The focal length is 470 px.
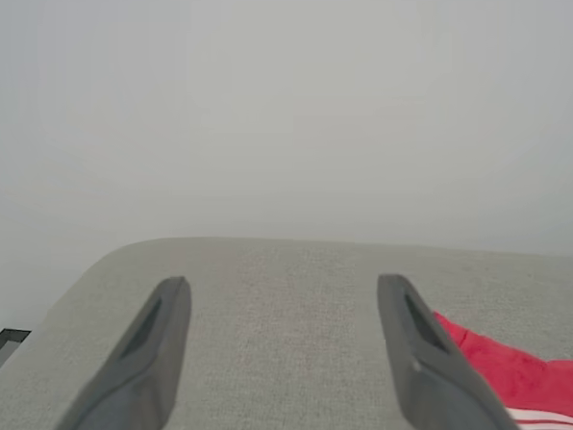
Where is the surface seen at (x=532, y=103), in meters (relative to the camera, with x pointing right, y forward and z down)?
(0.298, 0.566, -0.135)

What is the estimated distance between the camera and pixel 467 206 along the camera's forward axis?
64.0 cm

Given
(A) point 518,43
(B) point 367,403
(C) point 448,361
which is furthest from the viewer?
(A) point 518,43

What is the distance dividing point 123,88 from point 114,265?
0.781 ft

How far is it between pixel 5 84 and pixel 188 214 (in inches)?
11.60

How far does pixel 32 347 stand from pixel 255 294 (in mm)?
194

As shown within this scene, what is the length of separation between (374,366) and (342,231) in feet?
1.103

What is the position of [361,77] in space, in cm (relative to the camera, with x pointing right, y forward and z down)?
(9.1, 56.8, -16.5)

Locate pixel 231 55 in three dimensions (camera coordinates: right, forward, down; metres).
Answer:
(-0.067, 0.570, -0.193)

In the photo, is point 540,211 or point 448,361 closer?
point 448,361

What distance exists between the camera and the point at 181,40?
0.568 metres

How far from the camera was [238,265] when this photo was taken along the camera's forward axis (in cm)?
48.3

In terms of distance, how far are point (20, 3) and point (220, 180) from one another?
12.75 inches

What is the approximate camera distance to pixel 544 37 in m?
0.526

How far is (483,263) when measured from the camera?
1.489 feet

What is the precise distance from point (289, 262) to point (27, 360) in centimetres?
24.6

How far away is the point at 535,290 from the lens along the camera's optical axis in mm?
413

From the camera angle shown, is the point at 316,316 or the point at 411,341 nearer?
the point at 411,341

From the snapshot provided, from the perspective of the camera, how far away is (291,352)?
1.207 ft

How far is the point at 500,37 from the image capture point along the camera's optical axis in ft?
1.742

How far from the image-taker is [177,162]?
65.1 cm

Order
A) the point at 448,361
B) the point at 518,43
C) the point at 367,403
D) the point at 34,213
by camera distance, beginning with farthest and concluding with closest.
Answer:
the point at 34,213 → the point at 518,43 → the point at 367,403 → the point at 448,361

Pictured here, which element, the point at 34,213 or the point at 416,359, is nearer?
the point at 416,359
